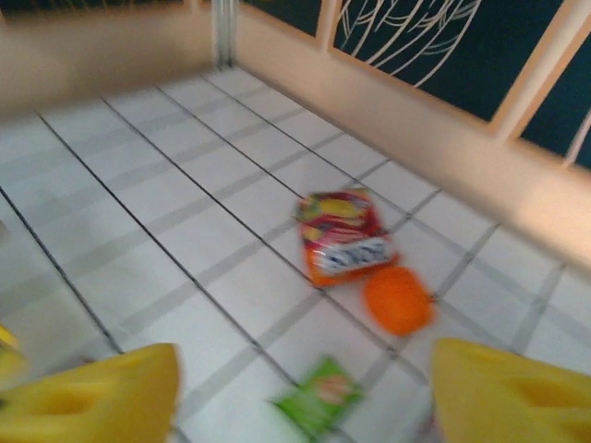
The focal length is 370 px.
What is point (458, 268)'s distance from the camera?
0.475 m

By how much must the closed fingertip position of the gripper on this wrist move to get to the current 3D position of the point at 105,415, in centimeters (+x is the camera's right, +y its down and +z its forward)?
(-3.4, -0.2, -3.2)

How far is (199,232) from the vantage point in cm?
45.3

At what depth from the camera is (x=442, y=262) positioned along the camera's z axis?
47.9 centimetres

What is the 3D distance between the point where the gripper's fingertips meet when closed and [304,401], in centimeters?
25.6

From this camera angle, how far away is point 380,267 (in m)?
0.430

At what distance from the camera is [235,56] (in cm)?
84.8

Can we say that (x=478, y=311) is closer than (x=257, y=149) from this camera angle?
Yes

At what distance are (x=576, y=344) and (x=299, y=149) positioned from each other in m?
0.457

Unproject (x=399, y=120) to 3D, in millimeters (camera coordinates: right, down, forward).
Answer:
(181, -182, 631)

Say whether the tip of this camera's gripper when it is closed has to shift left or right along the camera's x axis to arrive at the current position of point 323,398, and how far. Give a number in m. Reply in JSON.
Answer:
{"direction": "right", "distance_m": 0.023}

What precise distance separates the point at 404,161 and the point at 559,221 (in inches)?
10.06

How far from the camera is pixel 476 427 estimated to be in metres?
0.071

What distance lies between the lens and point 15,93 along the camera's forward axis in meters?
0.597

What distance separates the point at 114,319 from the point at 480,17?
22.93 inches

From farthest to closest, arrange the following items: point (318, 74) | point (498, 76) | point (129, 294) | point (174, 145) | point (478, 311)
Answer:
point (318, 74) > point (174, 145) > point (498, 76) > point (478, 311) > point (129, 294)

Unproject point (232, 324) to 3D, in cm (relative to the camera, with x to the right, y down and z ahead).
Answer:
(-6.5, 10.2, 37.5)

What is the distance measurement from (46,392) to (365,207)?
43.7cm

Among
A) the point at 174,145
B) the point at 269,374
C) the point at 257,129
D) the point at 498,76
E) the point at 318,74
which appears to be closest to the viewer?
the point at 269,374

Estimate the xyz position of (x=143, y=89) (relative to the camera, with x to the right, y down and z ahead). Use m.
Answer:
(-0.279, -0.250, 0.667)

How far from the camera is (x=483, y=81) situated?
0.516 metres

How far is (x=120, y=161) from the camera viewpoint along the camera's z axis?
0.522 meters

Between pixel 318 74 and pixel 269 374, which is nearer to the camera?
pixel 269 374

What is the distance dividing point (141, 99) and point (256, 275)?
16.86 inches

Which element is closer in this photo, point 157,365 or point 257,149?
point 157,365

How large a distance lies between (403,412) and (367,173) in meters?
0.362

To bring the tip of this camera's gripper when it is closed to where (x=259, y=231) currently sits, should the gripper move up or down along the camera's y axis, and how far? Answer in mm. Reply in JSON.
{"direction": "up", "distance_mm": 27}
